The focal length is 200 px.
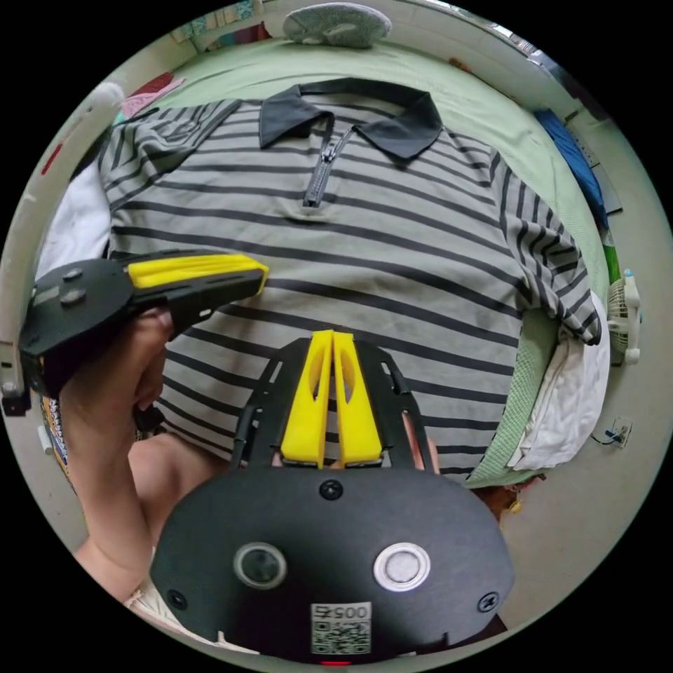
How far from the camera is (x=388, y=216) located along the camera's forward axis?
16.9cm

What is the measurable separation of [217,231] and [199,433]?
0.233m

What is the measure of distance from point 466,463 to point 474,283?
21.3cm

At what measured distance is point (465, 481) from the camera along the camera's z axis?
22.1 cm

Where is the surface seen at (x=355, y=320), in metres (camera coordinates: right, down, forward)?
(0.015, -0.019, 0.174)

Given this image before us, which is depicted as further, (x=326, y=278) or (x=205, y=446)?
(x=205, y=446)

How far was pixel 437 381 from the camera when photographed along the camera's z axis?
0.177 m

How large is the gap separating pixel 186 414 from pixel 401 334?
0.254 m

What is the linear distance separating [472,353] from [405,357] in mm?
75

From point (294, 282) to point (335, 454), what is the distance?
177 mm

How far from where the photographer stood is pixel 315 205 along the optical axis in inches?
6.61

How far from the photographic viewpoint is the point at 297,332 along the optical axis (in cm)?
17.7

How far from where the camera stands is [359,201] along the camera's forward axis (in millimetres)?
169

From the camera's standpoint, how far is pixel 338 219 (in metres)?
0.170

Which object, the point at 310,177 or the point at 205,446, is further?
the point at 205,446

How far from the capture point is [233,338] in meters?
0.176

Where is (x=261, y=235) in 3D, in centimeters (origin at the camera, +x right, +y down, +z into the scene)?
(-7.8, -10.7, 17.1)

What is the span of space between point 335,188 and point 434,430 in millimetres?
274

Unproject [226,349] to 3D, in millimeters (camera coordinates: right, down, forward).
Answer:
(-112, 7, 176)

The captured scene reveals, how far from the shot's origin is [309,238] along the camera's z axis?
172mm
